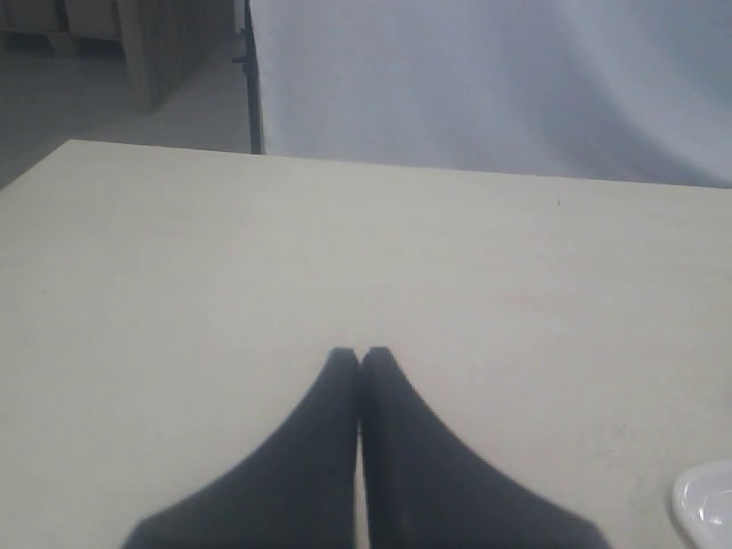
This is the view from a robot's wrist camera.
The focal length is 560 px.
quick check: pixel (x=461, y=309) or pixel (x=563, y=55) closer to cam?
Pixel (x=461, y=309).
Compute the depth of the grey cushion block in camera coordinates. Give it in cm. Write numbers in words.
No grey cushion block visible.
the depth at the tray in cm? Write numbers in words.
Thirty centimetres.
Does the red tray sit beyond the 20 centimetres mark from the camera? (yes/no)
No red tray visible.
